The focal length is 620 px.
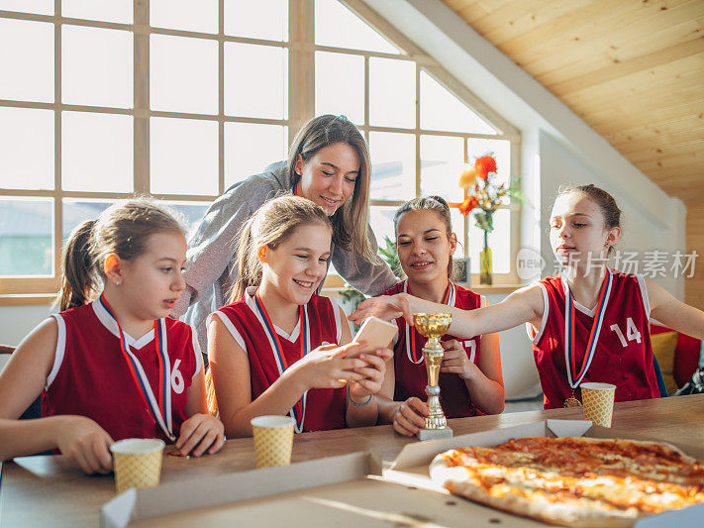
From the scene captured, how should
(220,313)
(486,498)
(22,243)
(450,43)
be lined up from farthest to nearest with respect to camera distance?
(450,43) → (22,243) → (220,313) → (486,498)

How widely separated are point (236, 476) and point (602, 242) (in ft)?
5.07

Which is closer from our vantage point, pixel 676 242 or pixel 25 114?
pixel 25 114

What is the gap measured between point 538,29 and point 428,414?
11.2 feet

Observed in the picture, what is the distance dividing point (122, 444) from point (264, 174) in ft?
4.49

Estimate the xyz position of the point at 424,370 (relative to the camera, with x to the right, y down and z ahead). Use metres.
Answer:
(0.23, 0.34, 1.97)

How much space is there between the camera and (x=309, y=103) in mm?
4276

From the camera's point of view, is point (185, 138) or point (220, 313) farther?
point (185, 138)

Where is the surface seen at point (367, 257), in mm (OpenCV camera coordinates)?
(58, -25, 2298)

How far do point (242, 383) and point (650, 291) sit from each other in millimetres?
1380

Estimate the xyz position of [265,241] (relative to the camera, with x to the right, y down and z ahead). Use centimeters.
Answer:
(-24, -6, 175)

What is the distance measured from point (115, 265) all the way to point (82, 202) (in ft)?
8.51

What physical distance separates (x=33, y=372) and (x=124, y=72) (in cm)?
302

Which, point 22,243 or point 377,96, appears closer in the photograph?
point 22,243

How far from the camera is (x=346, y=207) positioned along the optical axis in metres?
2.22

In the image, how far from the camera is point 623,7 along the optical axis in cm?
356

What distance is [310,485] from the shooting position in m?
1.12

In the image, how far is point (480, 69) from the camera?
4488 millimetres

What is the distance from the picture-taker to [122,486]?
3.31 feet

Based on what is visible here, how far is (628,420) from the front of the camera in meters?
1.62

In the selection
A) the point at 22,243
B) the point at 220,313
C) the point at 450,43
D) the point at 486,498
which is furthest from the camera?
the point at 450,43

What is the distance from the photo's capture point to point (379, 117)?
14.9ft

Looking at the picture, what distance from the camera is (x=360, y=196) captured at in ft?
7.25
